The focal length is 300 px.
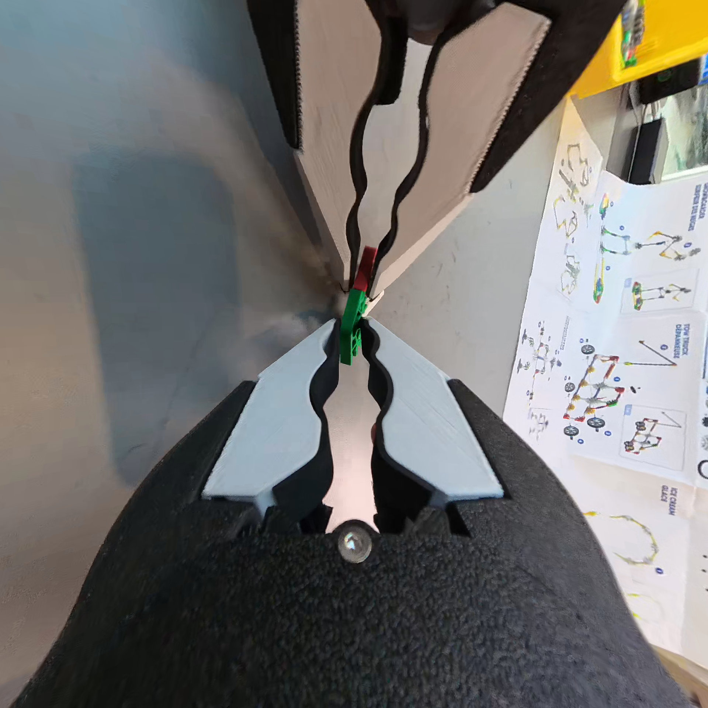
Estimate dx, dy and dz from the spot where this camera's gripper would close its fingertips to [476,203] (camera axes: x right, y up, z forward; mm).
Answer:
(94, 101, 76)

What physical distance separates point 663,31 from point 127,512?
674mm

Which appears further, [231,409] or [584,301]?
[584,301]

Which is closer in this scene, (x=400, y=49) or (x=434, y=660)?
(x=434, y=660)

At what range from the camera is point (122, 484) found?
0.112 m

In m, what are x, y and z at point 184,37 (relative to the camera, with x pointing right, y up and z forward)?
(-0.061, 0.113, 0.106)

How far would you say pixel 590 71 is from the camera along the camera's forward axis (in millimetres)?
242

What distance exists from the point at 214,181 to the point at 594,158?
1.493 ft

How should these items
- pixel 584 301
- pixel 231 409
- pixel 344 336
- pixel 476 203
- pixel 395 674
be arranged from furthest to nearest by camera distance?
1. pixel 584 301
2. pixel 476 203
3. pixel 344 336
4. pixel 231 409
5. pixel 395 674

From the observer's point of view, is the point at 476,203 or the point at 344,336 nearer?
the point at 344,336

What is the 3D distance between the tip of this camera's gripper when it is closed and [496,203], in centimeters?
18.6

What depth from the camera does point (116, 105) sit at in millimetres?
98

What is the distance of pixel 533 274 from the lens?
30.4 cm

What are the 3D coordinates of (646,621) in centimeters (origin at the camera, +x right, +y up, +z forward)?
(32.6, -29.8, 33.1)

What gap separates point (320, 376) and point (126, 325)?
2.90 inches

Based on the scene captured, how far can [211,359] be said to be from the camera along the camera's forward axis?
12.6 cm

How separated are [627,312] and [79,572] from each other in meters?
0.554

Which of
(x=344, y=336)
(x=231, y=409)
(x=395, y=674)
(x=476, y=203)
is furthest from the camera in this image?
(x=476, y=203)

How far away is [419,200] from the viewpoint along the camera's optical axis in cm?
10.5

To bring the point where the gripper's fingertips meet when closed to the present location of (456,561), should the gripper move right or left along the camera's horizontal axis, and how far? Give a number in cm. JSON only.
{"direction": "right", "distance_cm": 1.7}

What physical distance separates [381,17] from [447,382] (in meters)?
0.102

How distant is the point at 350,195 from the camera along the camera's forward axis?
4.33 inches

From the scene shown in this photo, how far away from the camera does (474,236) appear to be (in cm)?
23.3

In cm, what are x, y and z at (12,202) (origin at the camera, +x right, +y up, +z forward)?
(-10.0, 4.4, 8.7)

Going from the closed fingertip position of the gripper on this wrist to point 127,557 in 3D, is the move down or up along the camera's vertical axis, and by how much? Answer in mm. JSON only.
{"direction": "down", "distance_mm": 51}

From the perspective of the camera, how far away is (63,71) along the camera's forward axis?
0.294ft

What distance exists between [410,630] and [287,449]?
4.3cm
